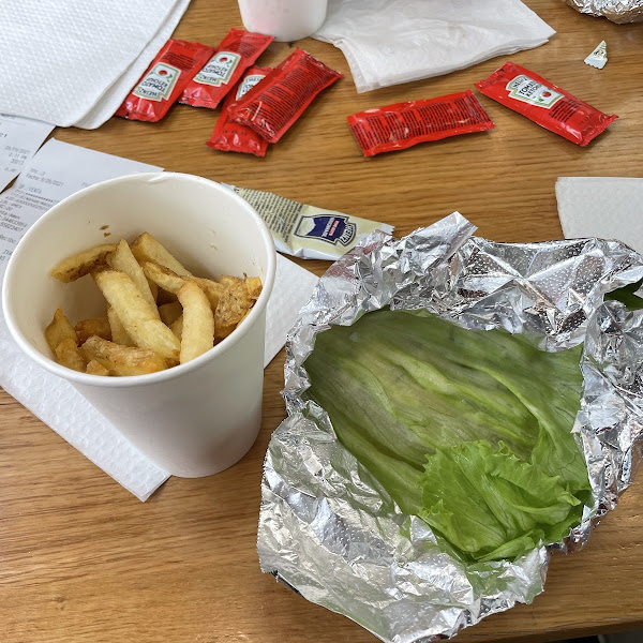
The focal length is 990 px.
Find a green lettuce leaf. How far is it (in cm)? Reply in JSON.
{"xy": [459, 427], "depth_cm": 36.8}
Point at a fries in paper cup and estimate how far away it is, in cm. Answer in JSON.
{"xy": [143, 314], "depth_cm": 33.8}
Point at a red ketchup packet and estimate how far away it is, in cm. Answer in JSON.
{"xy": [418, 122], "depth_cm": 50.5}
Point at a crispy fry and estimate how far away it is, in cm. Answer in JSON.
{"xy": [137, 314], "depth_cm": 33.8}
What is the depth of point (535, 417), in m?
0.362
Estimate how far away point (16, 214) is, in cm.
47.7
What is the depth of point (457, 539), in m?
0.336
